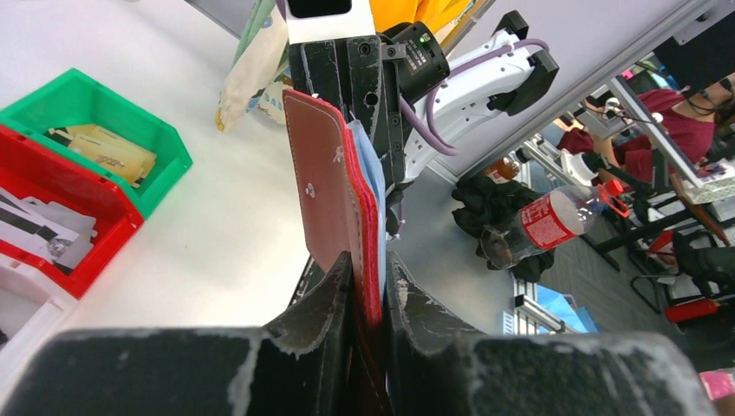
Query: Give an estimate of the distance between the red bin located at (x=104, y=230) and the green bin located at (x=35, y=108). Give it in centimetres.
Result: Roughly 16.2 cm
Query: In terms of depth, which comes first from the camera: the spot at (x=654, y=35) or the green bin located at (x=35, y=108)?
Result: The green bin located at (x=35, y=108)
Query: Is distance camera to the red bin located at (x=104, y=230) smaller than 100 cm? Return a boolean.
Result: True
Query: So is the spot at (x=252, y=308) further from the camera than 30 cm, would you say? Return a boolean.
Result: True
